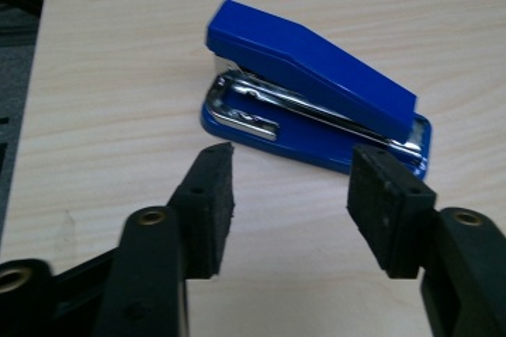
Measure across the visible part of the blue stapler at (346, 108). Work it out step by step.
True span: about 12.9 cm
Edge pixels: (216, 65), (429, 136)
Apparent span = sqrt((429 - 216)^2 + (136 - 65)^2) = 225 px
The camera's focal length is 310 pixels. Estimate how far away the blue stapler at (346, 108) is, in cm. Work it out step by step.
Distance from the camera = focal length * true span / apparent span = 310 * 12.9 / 225 = 17.8 cm
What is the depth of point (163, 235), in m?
0.068
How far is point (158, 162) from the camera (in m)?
0.174
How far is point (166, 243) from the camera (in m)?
0.065
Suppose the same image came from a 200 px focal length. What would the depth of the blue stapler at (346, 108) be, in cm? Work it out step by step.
Distance from the camera = focal length * true span / apparent span = 200 * 12.9 / 225 = 11.5 cm
